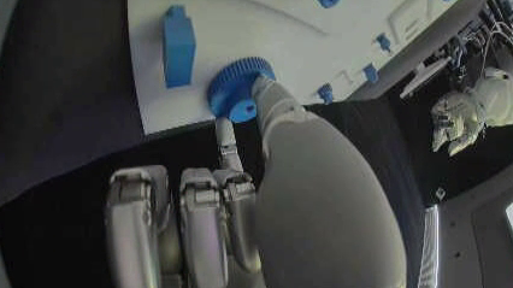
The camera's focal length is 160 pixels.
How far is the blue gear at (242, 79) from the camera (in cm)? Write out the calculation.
Actual size ≈ 4.5 cm
Edge pixels: (224, 115), (255, 57)
Size in pixels = sqrt((255 - 224)^2 + (115 - 57)^2) = 66 px
Depth = focal length * actual size / size in pixels = 160 * 4.5 / 66 = 10.9 cm
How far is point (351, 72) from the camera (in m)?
0.234
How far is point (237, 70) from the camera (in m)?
0.104
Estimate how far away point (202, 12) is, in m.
0.064
